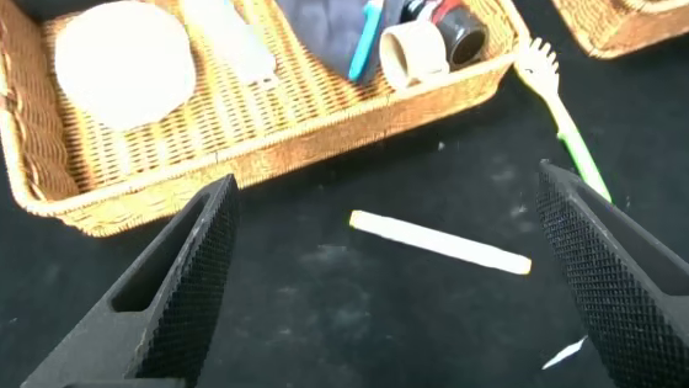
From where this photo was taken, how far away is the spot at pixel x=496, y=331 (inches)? It's about 12.3 inches away.
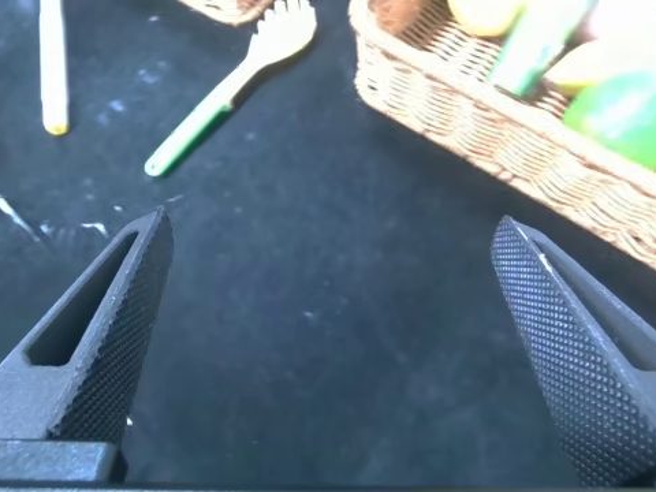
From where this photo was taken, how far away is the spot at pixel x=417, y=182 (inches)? It's about 11.7 inches away.
